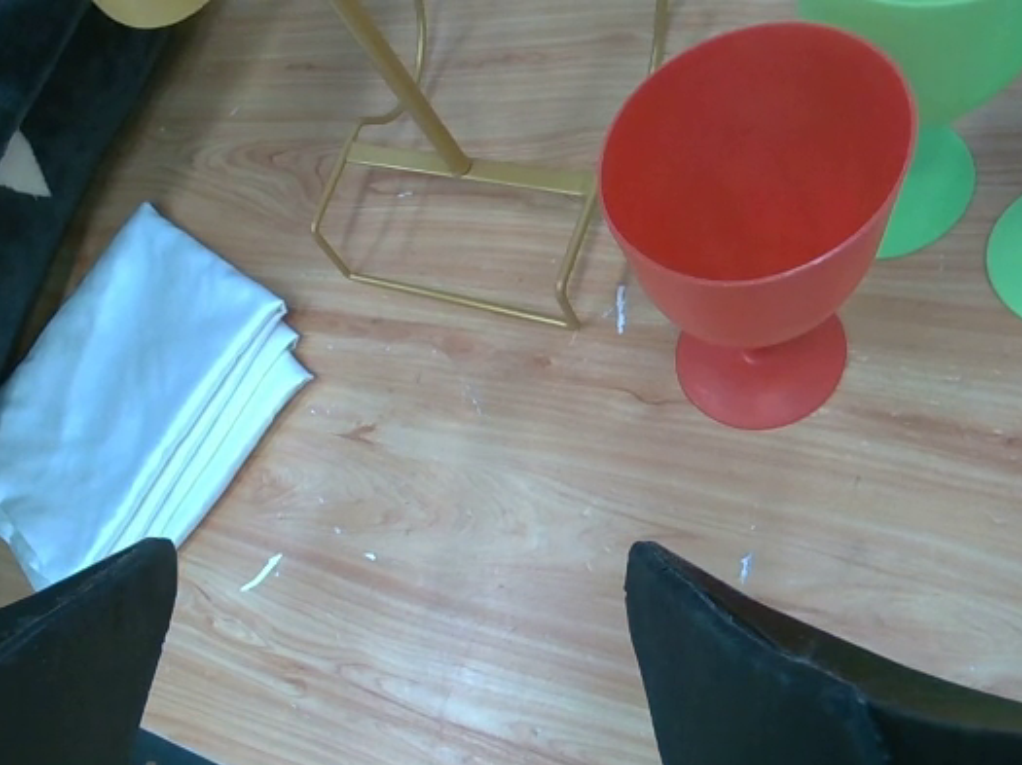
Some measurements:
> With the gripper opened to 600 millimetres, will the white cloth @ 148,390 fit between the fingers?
yep
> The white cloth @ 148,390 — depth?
around 487 millimetres
